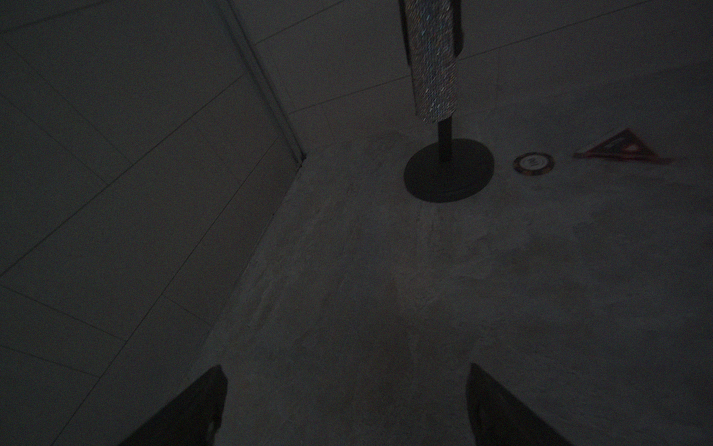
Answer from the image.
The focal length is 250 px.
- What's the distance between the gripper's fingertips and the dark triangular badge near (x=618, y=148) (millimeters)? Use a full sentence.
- The dark triangular badge near (x=618, y=148) lies roughly 356 millimeters from the fingertips.
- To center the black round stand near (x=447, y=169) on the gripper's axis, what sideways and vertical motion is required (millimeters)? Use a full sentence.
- Relative to where the gripper currently aims, the black round stand near (x=447, y=169) lies 127 millimeters right and 10 millimeters up.
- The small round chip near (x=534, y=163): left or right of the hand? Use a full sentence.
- The small round chip near (x=534, y=163) is positioned to the gripper's right.
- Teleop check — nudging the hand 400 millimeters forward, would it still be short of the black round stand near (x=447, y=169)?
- no
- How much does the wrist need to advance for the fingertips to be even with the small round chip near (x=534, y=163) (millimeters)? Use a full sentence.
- In the pointing direction, the distance still to close between the jaws and the small round chip near (x=534, y=163) is 228 millimeters.
